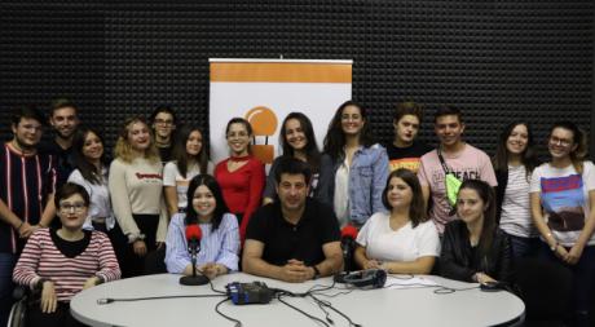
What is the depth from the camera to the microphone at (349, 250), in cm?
291.6
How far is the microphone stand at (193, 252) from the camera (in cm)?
293.8
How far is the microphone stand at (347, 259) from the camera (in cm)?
296.0
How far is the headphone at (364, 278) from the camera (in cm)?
290.2
